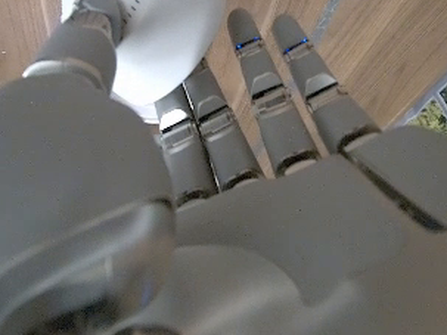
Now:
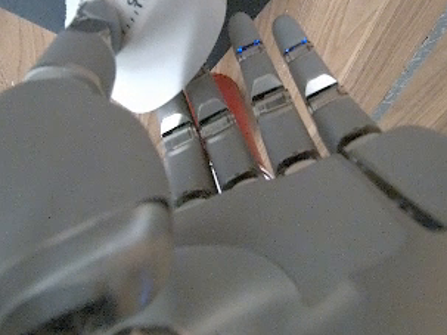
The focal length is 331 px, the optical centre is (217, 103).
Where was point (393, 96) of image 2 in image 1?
[326, 22]
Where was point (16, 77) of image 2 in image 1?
out of view
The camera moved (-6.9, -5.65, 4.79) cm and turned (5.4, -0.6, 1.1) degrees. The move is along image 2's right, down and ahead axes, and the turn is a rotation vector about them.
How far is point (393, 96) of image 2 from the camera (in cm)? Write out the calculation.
Match in image 1: (326, 22)
Lens distortion: small, but non-square pixels can throw off triangulation
Depth ≈ 42.8 cm
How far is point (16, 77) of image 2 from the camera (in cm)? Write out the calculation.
Match in image 1: out of view, so can't triangulate
Depth ≈ 35.2 cm
